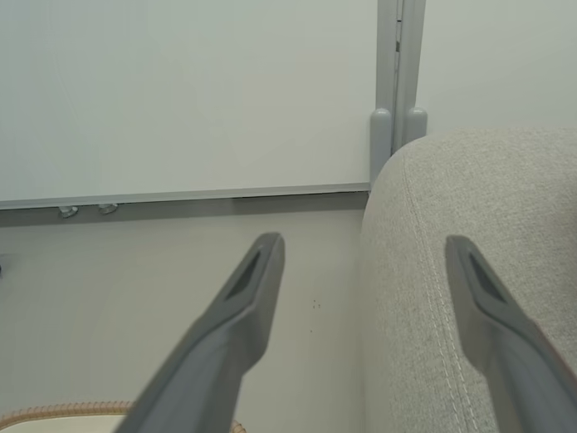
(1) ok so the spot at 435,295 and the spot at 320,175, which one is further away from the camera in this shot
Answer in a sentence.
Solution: The farther one is the spot at 320,175.
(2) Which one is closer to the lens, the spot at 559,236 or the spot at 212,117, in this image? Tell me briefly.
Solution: The spot at 559,236, by the look of it.
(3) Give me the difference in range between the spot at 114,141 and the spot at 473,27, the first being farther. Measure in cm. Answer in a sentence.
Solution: Depth difference is 17.2 cm.
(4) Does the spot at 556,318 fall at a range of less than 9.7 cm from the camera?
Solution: no
